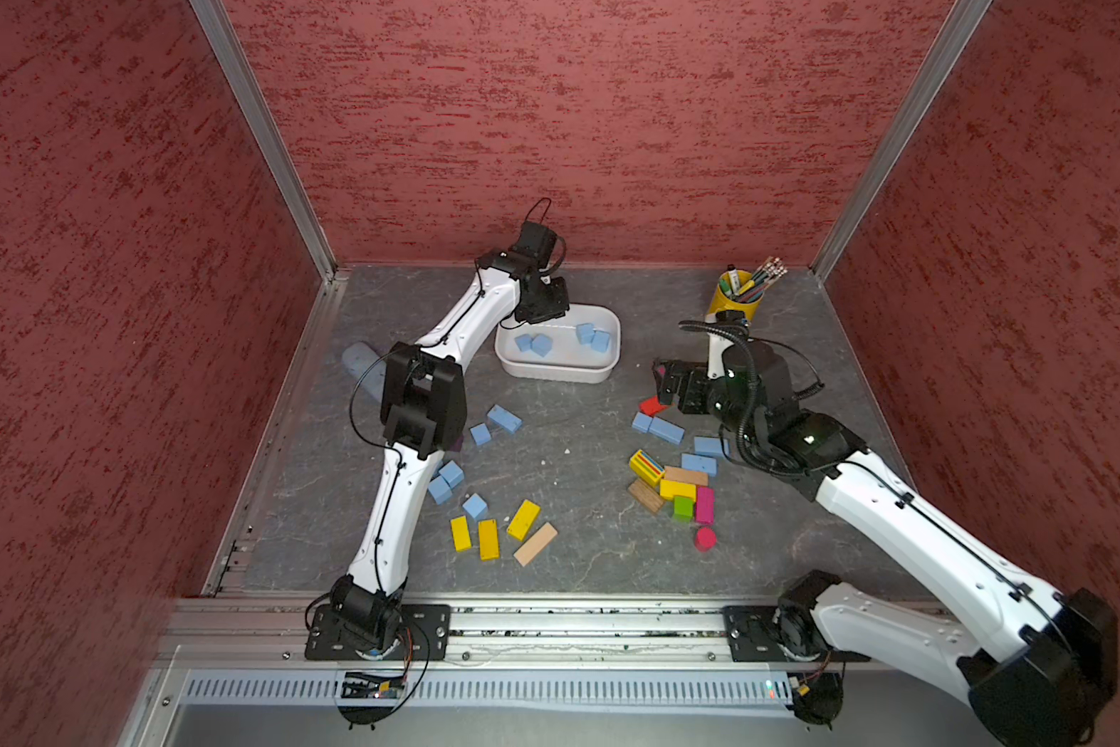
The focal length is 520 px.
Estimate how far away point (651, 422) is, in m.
0.96
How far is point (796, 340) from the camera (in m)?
1.11
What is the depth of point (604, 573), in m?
0.81
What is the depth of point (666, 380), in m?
0.70
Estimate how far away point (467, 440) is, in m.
0.95
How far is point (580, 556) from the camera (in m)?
0.83
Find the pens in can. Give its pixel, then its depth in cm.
(750, 289), 101.6 cm
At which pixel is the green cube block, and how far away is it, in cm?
(683, 510), 84.6 cm
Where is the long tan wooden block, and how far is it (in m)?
(527, 550), 0.821 m
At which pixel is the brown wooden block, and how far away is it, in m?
(639, 488), 0.886 m
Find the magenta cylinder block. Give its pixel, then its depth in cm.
(705, 539), 82.8 cm
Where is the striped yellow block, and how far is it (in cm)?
(643, 465), 89.9 cm
